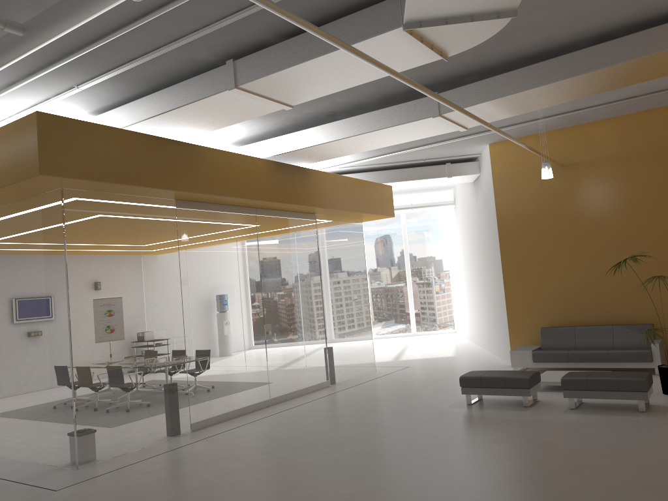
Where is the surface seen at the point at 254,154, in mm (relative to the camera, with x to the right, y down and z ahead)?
(-1328, -1599, 9614)

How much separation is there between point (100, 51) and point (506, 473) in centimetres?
582

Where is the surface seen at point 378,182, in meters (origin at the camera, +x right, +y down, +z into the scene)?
(0.94, -1.44, 12.31)

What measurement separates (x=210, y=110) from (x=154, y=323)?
2.91 metres

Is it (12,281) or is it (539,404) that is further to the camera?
(539,404)

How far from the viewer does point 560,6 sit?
5.96m

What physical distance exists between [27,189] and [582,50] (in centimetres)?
670

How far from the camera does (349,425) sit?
7.65 metres

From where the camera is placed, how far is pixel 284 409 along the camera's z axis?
29.9 feet

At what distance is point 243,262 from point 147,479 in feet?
13.1

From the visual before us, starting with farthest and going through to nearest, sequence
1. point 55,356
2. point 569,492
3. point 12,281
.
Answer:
1. point 12,281
2. point 55,356
3. point 569,492

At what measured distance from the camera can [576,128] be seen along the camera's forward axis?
1091 cm

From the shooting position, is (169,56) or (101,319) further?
(101,319)

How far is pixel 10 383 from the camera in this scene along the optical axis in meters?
7.47

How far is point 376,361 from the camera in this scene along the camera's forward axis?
13.9 m

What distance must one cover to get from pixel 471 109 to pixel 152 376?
5502mm

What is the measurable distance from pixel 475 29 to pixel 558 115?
5.30 m

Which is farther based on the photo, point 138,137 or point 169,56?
point 138,137

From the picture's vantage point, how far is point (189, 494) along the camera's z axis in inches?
215

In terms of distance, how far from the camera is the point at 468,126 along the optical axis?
846 centimetres

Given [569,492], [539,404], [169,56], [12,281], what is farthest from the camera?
[539,404]

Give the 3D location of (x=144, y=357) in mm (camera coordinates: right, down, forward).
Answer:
(-2479, 1404, 7568)

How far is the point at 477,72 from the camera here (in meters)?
7.64
